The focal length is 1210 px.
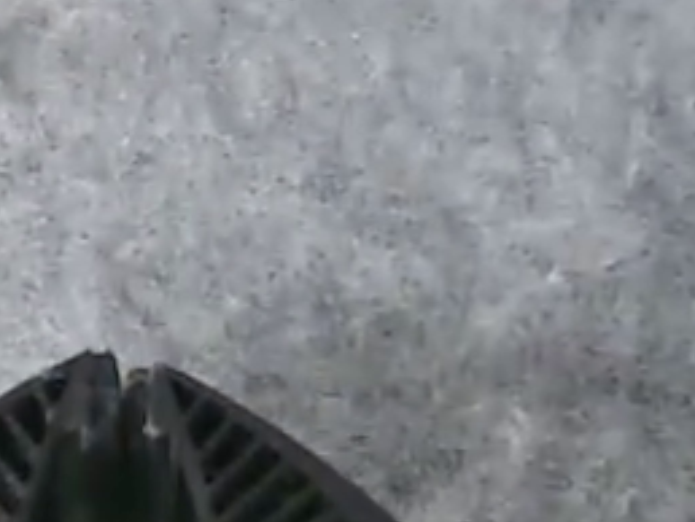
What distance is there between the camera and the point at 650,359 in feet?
0.522

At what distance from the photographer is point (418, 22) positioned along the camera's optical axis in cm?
17.0

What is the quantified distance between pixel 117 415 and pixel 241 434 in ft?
0.046

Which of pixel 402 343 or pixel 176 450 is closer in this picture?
pixel 176 450

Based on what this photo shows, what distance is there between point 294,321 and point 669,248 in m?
0.049

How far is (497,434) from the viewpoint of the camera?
0.515 feet

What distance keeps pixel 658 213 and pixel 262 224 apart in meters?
0.052

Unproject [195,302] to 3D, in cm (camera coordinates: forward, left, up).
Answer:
(16.0, 2.0, -0.6)

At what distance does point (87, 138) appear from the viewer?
16.5 cm

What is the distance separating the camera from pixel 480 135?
0.166 m

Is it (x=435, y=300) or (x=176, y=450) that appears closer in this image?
(x=176, y=450)

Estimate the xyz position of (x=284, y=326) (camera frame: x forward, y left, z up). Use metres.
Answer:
(0.160, 0.008, -0.009)

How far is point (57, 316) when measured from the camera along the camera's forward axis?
0.523 ft

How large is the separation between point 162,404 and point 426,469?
45 millimetres

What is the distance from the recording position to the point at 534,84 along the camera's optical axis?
168 mm

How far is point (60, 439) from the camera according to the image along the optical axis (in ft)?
0.372

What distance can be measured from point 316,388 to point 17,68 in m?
0.062

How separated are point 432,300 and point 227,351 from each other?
0.028 metres

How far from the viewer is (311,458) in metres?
0.113

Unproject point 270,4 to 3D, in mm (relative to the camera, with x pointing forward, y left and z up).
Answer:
(170, 11, 36)
